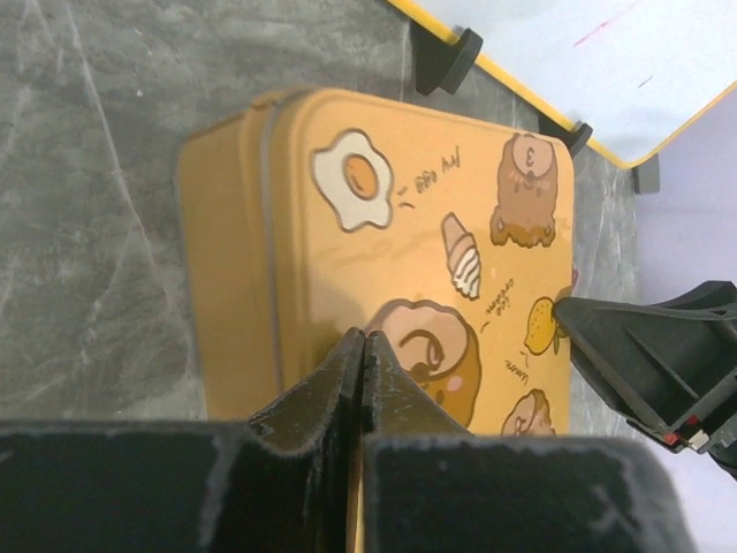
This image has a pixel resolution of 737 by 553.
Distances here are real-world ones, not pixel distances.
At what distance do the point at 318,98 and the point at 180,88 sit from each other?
0.070 meters

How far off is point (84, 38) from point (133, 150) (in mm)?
36

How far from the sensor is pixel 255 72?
0.672 ft

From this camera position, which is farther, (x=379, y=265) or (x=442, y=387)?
(x=442, y=387)

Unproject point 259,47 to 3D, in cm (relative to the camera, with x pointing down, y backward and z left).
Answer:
(-9.4, -20.6, 4.5)

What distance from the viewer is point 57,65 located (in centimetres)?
15.6

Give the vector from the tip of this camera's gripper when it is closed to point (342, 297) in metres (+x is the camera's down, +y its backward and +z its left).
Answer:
(-0.012, -0.001, 0.007)

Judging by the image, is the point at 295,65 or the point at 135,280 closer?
the point at 135,280

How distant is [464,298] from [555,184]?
0.292 feet

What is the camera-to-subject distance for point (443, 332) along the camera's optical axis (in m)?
0.186

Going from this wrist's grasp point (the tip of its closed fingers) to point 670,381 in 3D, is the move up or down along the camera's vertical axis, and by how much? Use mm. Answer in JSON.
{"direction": "down", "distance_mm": 34}

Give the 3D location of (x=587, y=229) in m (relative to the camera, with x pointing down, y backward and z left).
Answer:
(-0.042, -0.441, -0.199)

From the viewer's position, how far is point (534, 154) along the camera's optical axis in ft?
0.741

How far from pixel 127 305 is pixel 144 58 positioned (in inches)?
3.37

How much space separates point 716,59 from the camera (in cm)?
35.6

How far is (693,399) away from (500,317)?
0.364 ft

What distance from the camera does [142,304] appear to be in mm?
173

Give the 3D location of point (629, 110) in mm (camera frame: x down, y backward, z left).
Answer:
(-126, -368, -198)

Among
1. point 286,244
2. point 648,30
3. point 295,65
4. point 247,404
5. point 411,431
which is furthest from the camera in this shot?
point 648,30

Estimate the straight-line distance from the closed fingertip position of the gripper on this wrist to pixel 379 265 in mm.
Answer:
25

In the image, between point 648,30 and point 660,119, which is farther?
point 660,119

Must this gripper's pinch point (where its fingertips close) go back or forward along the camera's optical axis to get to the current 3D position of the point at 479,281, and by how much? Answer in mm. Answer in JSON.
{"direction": "forward", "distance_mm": 51}

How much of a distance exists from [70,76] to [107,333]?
0.270 ft

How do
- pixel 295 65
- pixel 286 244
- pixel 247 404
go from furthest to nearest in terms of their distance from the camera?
pixel 295 65 → pixel 247 404 → pixel 286 244

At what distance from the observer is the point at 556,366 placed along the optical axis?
0.810ft

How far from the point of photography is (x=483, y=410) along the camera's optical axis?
0.204m

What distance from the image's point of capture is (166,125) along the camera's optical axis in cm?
17.9
